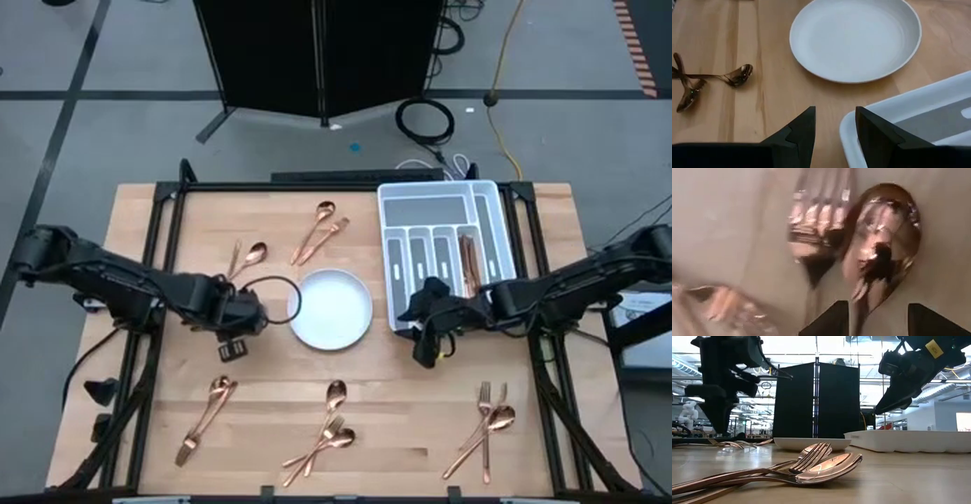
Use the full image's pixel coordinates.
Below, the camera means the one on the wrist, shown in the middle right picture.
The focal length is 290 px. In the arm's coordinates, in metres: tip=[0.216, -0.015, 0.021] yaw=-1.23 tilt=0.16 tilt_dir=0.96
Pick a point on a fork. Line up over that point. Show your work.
Fork: pixel (824, 204)
Spot straight below the gripper: (881, 296)
Offset right in the image ≈ -0.027 m
Offset up in the image ≈ 0.043 m
Image right, in the arm's axes = (cos(yaw), sin(yaw)) = (cos(-1.23), sin(-1.23)) = (0.334, -0.942)
Image up, in the arm's axes = (-sin(yaw), cos(yaw)) = (0.942, 0.334)
Move = offset right · image right + offset up · image up = -0.027 · (0.334, -0.942) + 0.043 · (0.942, 0.334) = (0.031, 0.040) m
Target = tip + move = (0.216, -0.015) + (0.031, 0.040) = (0.247, 0.025) m
Length of the move = √(0.031² + 0.040²) = 0.051 m
Lined up before the move (within 0.02 m)? 0.051 ≥ 0.02, so no
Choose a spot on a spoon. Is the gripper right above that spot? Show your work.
Spoon: pixel (880, 240)
Spot straight below the gripper: (881, 296)
Offset right in the image ≈ -0.001 m
Offset up in the image ≈ 0.027 m
Image right, in the arm's axes = (cos(yaw), sin(yaw)) = (cos(-1.23), sin(-1.23)) = (0.334, -0.942)
Image up, in the arm's axes = (-sin(yaw), cos(yaw)) = (0.942, 0.334)
Move = offset right · image right + offset up · image up = -0.001 · (0.334, -0.942) + 0.027 · (0.942, 0.334) = (0.025, 0.010) m
Target = tip + move = (0.216, -0.015) + (0.025, 0.010) = (0.241, -0.005) m
Length of the move = √(0.025² + 0.010²) = 0.027 m
Lined up (within 0.02 m)? 0.027 ≥ 0.02, so no
